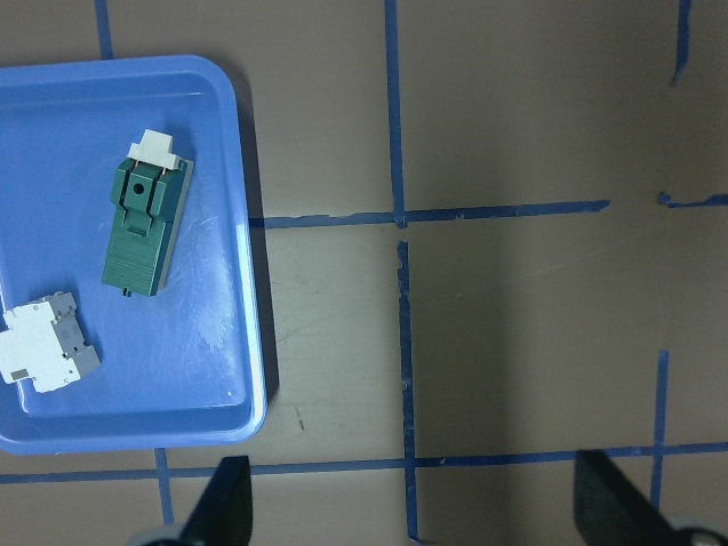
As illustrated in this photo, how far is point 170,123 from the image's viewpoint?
45.5cm

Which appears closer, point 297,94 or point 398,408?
point 297,94

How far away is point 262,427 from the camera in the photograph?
514mm

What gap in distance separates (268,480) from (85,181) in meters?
0.324

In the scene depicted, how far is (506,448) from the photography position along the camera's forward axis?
1.691 feet

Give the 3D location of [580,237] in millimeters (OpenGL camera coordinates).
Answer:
(193, 32, -473)

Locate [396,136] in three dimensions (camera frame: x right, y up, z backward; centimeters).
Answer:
(2.7, 11.7, -45.7)

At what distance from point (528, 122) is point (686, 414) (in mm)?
318

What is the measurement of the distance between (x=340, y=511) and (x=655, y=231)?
0.399 metres

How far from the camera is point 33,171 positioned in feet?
1.527

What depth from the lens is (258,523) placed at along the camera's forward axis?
0.535 metres

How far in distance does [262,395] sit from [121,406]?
0.144m

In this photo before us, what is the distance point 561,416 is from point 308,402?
243 mm

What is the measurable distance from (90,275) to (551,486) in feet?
1.572

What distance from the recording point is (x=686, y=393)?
503mm

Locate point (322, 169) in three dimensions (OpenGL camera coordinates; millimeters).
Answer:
(-36, 90, -464)

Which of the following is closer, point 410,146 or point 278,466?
point 410,146

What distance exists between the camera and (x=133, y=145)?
427 mm

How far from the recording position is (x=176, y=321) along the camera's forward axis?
49.1 centimetres

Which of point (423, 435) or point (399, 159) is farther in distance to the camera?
point (423, 435)

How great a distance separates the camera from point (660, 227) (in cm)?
47.0
